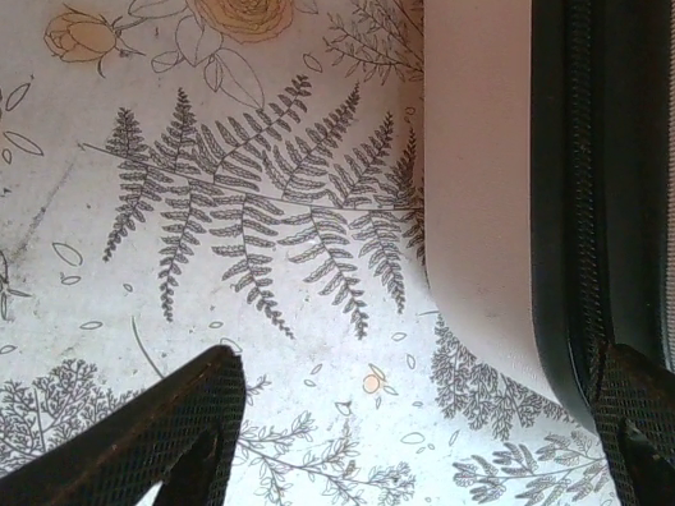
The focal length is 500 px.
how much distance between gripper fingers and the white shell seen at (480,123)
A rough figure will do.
roughly 92 mm
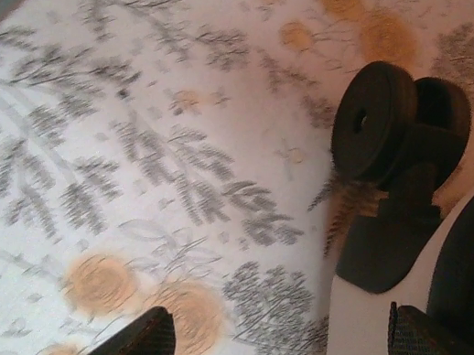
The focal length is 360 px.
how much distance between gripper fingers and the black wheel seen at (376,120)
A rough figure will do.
roughly 90 mm
